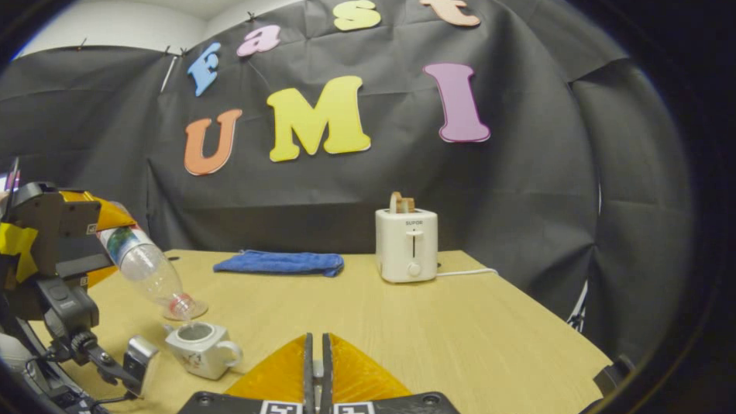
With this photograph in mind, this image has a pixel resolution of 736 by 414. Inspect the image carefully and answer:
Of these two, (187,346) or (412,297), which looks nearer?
(187,346)

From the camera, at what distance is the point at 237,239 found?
90.7 centimetres

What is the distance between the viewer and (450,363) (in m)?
0.238

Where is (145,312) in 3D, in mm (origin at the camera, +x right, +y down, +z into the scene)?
(-412, 213, 298)

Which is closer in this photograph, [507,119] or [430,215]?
[430,215]

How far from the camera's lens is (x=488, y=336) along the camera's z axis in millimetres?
289

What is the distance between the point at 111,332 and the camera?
0.650 ft

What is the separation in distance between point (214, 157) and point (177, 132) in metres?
0.417

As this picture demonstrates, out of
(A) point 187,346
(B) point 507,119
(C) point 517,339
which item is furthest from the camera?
(B) point 507,119

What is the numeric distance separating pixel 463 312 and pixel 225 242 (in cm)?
92.7

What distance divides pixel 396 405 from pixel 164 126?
1648mm

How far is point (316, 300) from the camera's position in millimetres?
449

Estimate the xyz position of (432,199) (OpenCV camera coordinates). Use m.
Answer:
(0.201, -0.031, 0.775)

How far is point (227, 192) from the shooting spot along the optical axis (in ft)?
2.987

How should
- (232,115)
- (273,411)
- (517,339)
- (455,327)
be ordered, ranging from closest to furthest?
(273,411)
(517,339)
(455,327)
(232,115)

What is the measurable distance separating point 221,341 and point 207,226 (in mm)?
925

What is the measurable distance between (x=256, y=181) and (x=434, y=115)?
26.40 inches

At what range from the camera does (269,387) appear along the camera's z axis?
0.068 meters

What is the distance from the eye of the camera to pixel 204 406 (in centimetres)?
4.3

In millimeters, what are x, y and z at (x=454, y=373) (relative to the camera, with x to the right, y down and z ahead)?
(111, 200, 216)

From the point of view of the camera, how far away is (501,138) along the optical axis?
2.277 feet

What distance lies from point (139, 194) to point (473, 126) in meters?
1.616

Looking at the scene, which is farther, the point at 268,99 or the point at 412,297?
the point at 268,99
